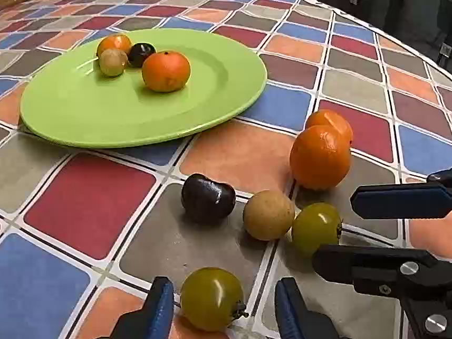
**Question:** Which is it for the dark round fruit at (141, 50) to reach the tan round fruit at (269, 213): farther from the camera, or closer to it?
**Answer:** Closer

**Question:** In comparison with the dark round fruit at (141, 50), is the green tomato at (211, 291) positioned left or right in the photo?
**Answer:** Right

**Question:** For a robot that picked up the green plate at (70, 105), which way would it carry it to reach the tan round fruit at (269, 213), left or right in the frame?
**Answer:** Right

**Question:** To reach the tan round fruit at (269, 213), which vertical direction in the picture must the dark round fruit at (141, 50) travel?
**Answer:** Down

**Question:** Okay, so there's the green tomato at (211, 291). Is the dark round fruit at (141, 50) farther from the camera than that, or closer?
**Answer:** Farther

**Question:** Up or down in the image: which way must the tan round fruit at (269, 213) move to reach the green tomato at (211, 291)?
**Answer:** Down

